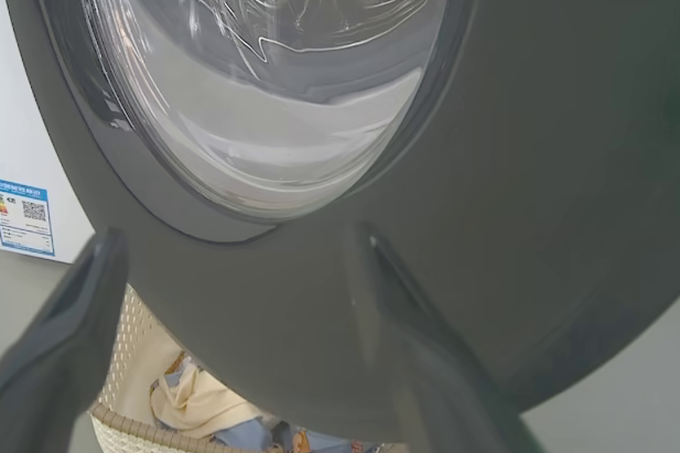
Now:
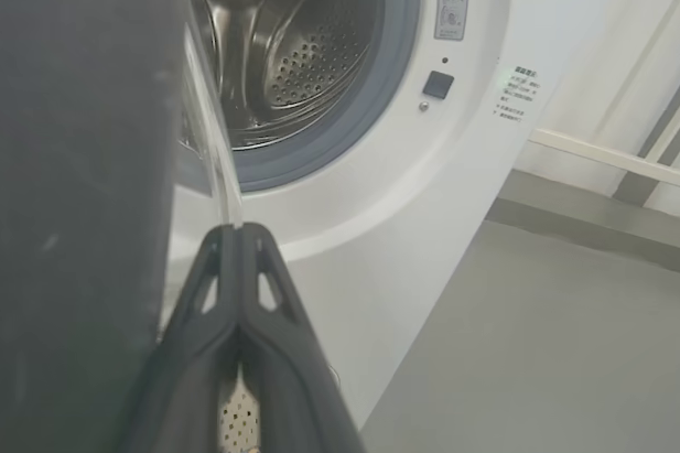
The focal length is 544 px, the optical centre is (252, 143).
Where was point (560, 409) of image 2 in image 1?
out of view
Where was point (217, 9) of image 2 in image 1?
out of view
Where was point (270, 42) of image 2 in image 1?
out of view
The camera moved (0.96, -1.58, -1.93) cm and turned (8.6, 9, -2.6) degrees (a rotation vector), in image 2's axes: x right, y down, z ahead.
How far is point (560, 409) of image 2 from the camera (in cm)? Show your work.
Match in image 1: out of view, so can't triangulate
Estimated depth: about 80.2 cm
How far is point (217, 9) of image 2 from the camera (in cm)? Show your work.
Match in image 1: out of view, so can't triangulate
Estimated depth: about 47.0 cm
